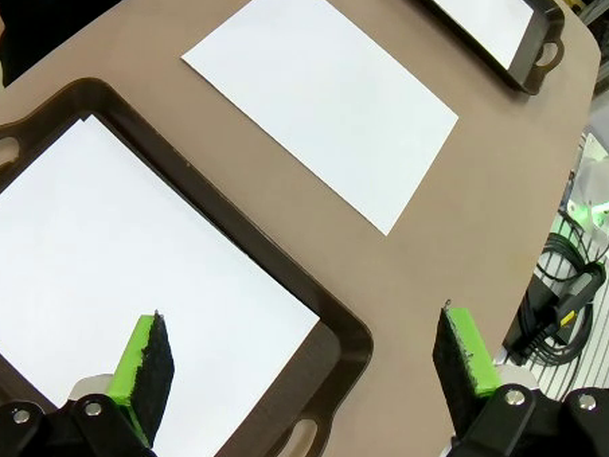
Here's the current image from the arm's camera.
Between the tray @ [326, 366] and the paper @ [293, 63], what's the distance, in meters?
The distance is about 0.333 meters.
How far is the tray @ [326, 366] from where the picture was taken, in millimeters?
Roughly 438 millimeters.
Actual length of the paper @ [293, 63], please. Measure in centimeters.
close to 29.3 centimeters
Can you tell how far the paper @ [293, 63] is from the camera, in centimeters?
It's roughly 55.2 centimeters from the lens.
